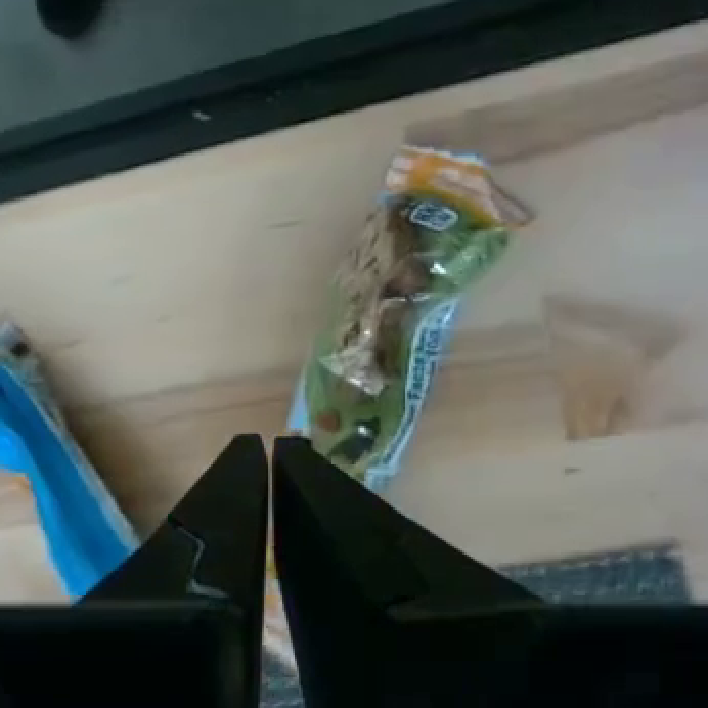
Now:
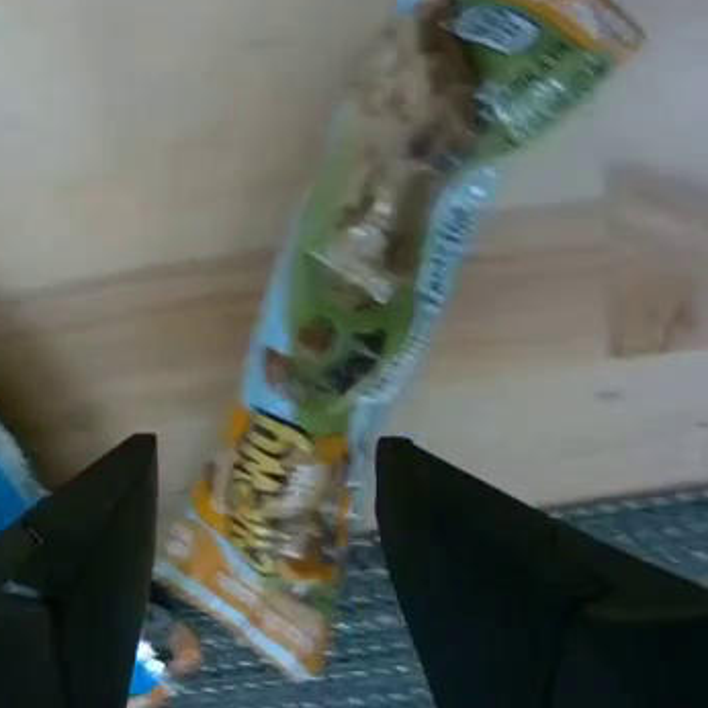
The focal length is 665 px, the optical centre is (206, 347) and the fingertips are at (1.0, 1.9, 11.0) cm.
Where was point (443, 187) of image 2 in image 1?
[415, 316]
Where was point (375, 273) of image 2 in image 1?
[368, 377]
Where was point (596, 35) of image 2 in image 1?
[498, 218]
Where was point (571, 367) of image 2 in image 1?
[537, 448]
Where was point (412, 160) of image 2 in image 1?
[384, 301]
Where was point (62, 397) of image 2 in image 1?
[149, 474]
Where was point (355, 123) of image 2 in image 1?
[347, 277]
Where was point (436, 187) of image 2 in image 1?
[409, 317]
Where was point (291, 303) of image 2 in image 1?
[310, 400]
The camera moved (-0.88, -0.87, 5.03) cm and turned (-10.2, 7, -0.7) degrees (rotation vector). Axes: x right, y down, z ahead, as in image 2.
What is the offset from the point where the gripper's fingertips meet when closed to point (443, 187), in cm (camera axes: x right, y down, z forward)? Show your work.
Same point in image 1: (415, 316)
Lens distortion: small
Corrected for the turn = (415, 316) rotated by (10.2, -7, 0.7) degrees = (333, 200)
Disparity in x = 333 - 443 = -110 px
Pixels from centre = 333 - 206 = 127 px
Depth = (focal length · move right - pixels from centre · move ahead) / disparity = (665 · (-0.88) - 127 · 5.03) / (-110) = (-585.2 - 638.81) / (-110) = -1224.01 / (-110) = 11.1 cm
Right of the camera = (x - centre x) · depth / focal length = (443 - 206) · 11.1 / 665 = 4.0 cm
Down from the camera = (y - centre y) · depth / focal length = (187 - 347) · 11.1 / 665 = -2.7 cm
Offset = (right, down, depth) - fingertips = (4.0, -2.7, 11.1) - (1.0, 1.9, 11.0) = (3.0, -4.6, 0.1) cm
Is that point where the fingertips would close? no
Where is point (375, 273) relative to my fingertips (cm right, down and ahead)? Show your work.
Same point in image 1: (368, 377)
Lens distortion: small
Corrected for the turn = (368, 377) rotated by (10.2, -7, 0.7) degrees = (285, 260)
Disparity in x = 285 - 375 = -90 px
Pixels from centre = 285 - 206 = 79 px
Depth = (focal length · move right - pixels from centre · move ahead) / disparity = (665 · (-0.88) - 79 · 5.03) / (-90) = (-585.2 - 397.37) / (-90) = -982.57 / (-90) = 10.9 cm
Right of the camera = (x - centre x) · depth / focal length = (375 - 206) · 10.9 / 665 = 2.8 cm
Down from the camera = (y - centre y) · depth / focal length = (273 - 347) · 10.9 / 665 = -1.2 cm
Offset = (right, down, depth) - fingertips = (2.8, -1.2, 10.9) - (1.0, 1.9, 11.0) = (1.8, -3.1, -0.1) cm
Is that point where the fingertips would close? no
